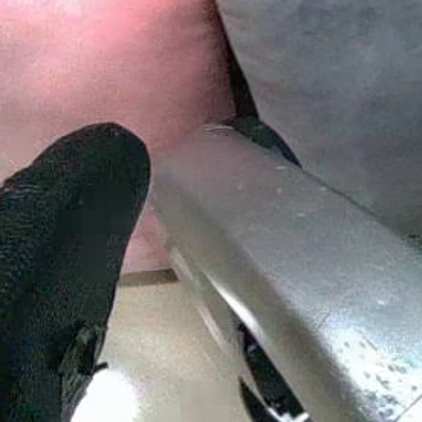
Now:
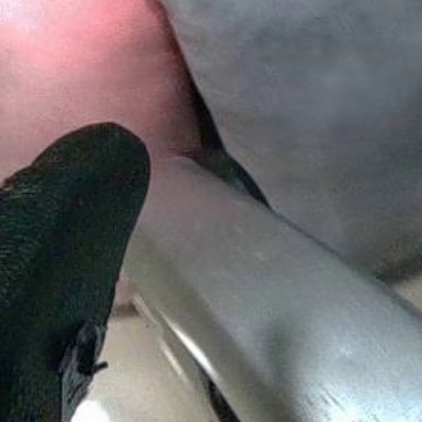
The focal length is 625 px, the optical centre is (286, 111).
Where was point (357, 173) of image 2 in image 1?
[388, 148]
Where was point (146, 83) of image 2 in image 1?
[186, 55]
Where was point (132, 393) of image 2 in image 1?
[162, 357]
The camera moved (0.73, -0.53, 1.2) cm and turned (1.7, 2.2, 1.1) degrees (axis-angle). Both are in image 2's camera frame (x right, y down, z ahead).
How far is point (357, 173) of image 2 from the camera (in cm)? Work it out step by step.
Same point in image 1: (388, 148)
Lens distortion: small
Corrected for the turn = (388, 148) rotated by (-1.7, -2.2, -1.1) degrees = (365, 165)
Parallax in x = 365 - 357 = 8 px, too small to triangulate
Estimated depth ≈ 45.2 cm
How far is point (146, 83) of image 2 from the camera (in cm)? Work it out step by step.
Same point in image 1: (186, 55)
Lens distortion: small
Corrected for the turn = (186, 55) rotated by (-1.7, -2.2, -1.1) degrees = (161, 75)
Parallax in x = 161 - 146 = 15 px
Pixels from centre = 161 - 286 = -125 px
Depth = (focal length × move right - pixels from centre × move ahead) / parallax = (625 × 0.73 - (-125) × 1.2) / 15 = (456.25 - (-150)) / 15 = 606.25 / 15 = 40.4 cm
